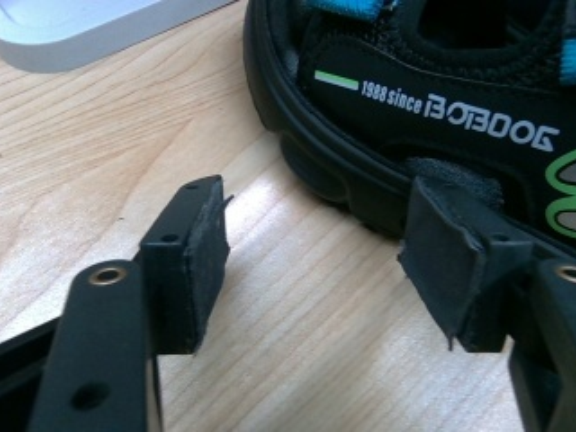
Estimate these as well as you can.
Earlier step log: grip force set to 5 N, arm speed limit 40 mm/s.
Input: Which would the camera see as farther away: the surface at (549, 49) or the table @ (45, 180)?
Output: the table @ (45, 180)
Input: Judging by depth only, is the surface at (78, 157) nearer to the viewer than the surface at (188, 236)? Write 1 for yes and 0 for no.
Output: 0
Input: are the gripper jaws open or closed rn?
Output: The jaws are open, with a clear gap between them.
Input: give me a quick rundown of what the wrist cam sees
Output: A black shoe with blue accents and BOBDOG lettering on its side sits on a light wood-grain surface, partly cut off at the top right. Two dark gripper fingers come in from the bottom left and right. Part of a pale grey or white object shows in the top left corner.
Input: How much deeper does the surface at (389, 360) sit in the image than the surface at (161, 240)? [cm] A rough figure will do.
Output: 3 centimeters
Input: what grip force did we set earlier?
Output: Grip force was set to 5 N.
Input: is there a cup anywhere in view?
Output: No, there's no cup in view.
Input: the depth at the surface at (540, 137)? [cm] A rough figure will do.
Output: 7 centimeters
